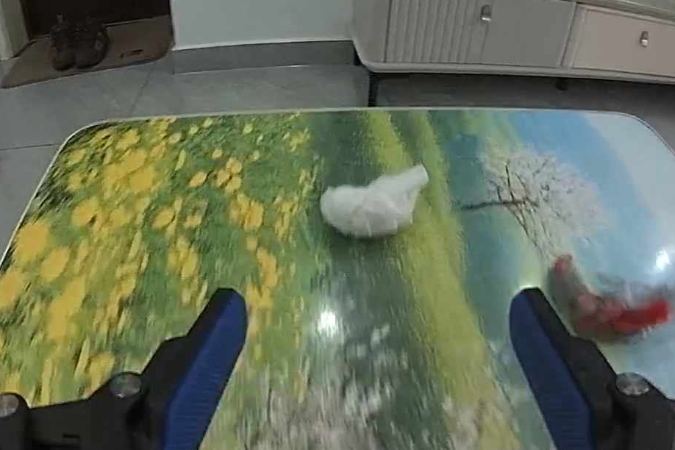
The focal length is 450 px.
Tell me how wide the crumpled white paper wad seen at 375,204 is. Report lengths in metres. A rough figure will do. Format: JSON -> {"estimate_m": 0.03}
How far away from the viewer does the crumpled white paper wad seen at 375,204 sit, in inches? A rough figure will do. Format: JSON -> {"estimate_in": 10}
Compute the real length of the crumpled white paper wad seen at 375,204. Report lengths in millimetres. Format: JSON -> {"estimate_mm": 59}
